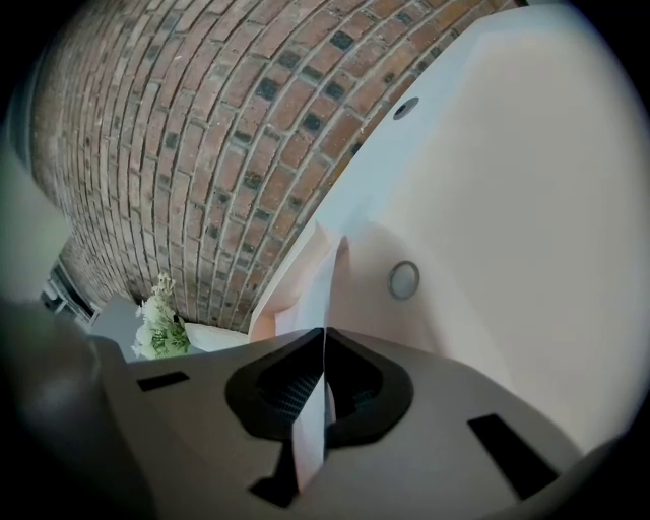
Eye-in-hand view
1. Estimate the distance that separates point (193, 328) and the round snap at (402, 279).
46cm
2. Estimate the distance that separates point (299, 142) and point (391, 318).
36cm
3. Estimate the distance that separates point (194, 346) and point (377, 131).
65cm
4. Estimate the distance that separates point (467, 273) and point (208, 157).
47cm
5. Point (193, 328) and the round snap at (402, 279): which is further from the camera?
Point (193, 328)
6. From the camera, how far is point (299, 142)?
29cm
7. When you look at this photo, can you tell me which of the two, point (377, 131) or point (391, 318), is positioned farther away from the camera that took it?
Point (377, 131)
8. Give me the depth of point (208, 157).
27cm
